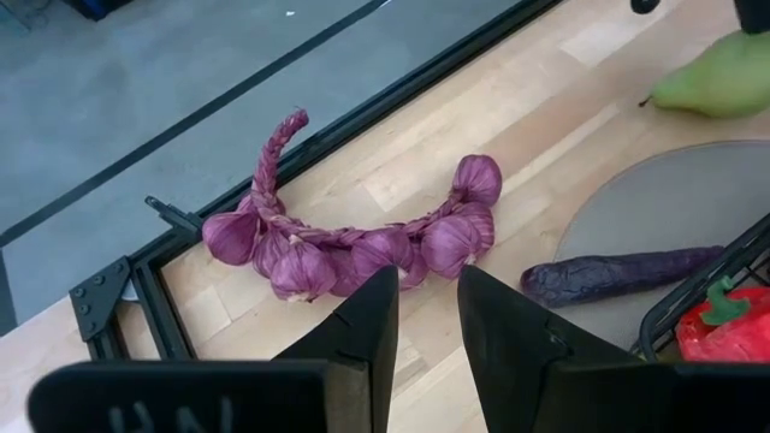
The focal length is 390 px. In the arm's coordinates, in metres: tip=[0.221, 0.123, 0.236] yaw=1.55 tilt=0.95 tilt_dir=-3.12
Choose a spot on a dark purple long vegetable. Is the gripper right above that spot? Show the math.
Dark purple long vegetable: pixel (620, 276)
Going straight down, the gripper lands at: (420, 416)
Offset right in the image ≈ 0.160 m
Offset up in the image ≈ 0.089 m
Image right, in the arm's axes = (cos(yaw), sin(yaw)) = (cos(1.55), sin(1.55)) = (0.021, 1.000)
Image up, in the arm's axes = (-sin(yaw), cos(yaw)) = (-1.000, 0.021)
Move = offset right · image right + offset up · image up = 0.160 · (0.021, 1.000) + 0.089 · (-1.000, 0.021) = (-0.086, 0.162) m
Target = tip + move = (0.221, 0.123) + (-0.086, 0.162) = (0.135, 0.285) m
Length of the move = √((-0.086)² + 0.162²) = 0.183 m
Lined up (within 0.02 m)? 0.183 ≥ 0.02, so no
